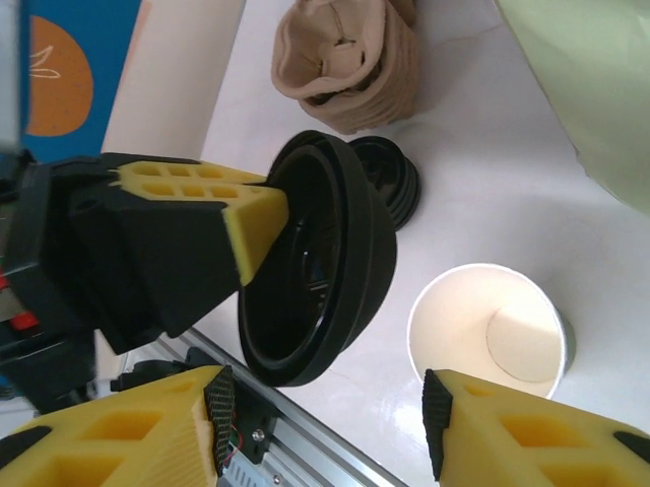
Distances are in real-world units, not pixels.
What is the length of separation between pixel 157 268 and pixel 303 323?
61 millimetres

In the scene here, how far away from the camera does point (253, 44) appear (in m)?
0.632

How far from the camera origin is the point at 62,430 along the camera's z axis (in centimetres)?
6.4

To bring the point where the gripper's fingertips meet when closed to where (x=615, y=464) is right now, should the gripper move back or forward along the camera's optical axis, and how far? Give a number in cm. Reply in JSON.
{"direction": "back", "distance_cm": 3.7}

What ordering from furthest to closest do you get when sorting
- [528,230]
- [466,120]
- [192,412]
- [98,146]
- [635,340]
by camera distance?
1. [98,146]
2. [466,120]
3. [528,230]
4. [635,340]
5. [192,412]

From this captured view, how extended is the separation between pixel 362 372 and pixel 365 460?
8.0cm

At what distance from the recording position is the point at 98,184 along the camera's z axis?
138 millimetres

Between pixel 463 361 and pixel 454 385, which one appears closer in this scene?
pixel 454 385

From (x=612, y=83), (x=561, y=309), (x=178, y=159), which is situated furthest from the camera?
(x=561, y=309)

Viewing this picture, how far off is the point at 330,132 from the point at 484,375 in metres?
0.314

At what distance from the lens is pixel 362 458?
37.9 cm

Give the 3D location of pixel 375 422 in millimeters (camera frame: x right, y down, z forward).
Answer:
(49, 169, 375)

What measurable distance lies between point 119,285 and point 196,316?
30 millimetres

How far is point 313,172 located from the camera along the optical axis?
154 millimetres

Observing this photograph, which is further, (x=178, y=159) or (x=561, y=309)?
(x=561, y=309)

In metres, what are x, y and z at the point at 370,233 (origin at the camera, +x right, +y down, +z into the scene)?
(0.014, -0.003, 0.119)

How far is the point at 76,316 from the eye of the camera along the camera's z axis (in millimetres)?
109

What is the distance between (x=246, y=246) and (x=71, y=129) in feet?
1.974

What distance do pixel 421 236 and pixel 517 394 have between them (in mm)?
308

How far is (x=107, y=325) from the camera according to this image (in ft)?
0.461

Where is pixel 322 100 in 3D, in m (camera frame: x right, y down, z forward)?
(0.000, -0.134, 0.373)

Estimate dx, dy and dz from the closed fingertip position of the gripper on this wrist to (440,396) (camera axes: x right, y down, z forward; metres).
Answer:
(0.023, -0.002, -0.012)

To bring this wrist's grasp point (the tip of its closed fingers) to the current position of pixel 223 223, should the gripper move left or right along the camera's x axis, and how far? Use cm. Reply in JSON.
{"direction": "left", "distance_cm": 3.6}

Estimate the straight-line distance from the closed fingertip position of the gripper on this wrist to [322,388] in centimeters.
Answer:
35.0

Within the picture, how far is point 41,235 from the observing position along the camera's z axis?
4.13 inches

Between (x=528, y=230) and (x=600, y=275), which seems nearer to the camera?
(x=600, y=275)

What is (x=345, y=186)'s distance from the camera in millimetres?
122
